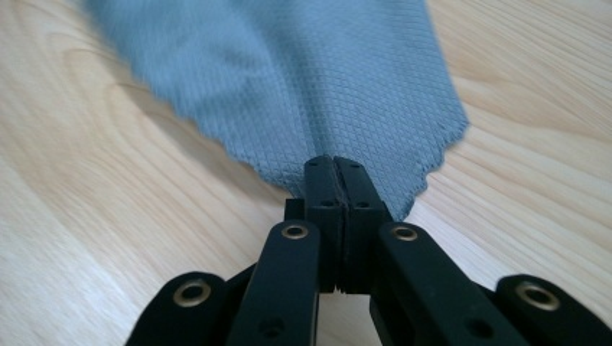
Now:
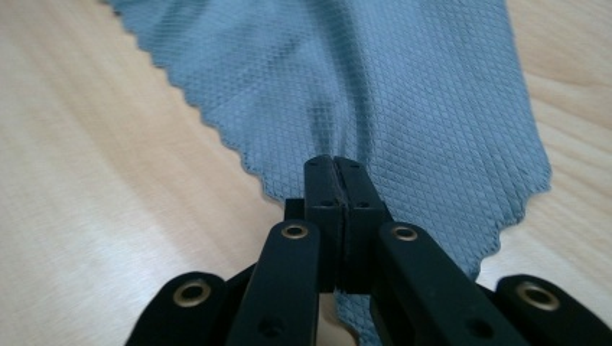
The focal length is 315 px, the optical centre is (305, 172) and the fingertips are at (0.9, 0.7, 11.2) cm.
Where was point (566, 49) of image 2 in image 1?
[474, 50]
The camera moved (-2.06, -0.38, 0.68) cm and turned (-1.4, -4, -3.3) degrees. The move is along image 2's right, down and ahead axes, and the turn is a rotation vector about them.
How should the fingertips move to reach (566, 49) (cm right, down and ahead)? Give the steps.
Match in image 1: (474, 50)
Lens distortion: small
Without the rotation = (474, 50) rotated by (1.4, 4, 3.3) degrees = (513, 47)
Parallax in x = 513 − 566 = -53 px
Pixels from centre = 513 − 305 = 208 px
Depth = (focal length × move right − pixels from centre × move ahead) ÷ parallax = (315 × (-2.06) − 208 × 0.68) ÷ (-53) = (-648.9 − 141.44) ÷ (-53) = -790.34 ÷ (-53) = 14.9 cm
Right of the camera ≈ 12.5 cm
Down from the camera ≈ -5.9 cm
From the fingertips = (right, down, depth) − fingertips = (12.5, -5.9, 14.9) − (0.9, 0.7, 11.2) = (11.6, -6.6, 3.7) cm
Between the fingers? no
